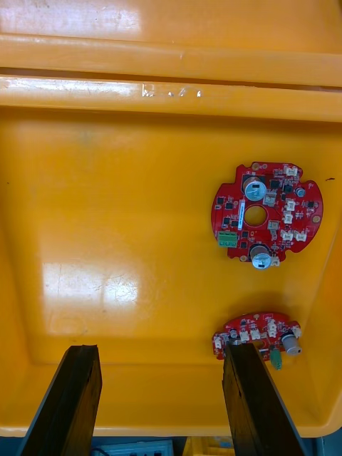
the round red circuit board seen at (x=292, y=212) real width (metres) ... 0.090
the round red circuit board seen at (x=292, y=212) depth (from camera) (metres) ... 0.232
